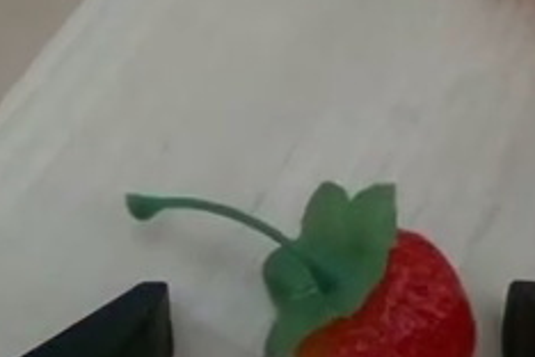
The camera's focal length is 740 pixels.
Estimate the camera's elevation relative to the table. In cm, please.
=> approximately 11.1 cm
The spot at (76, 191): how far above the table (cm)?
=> approximately 0.0 cm
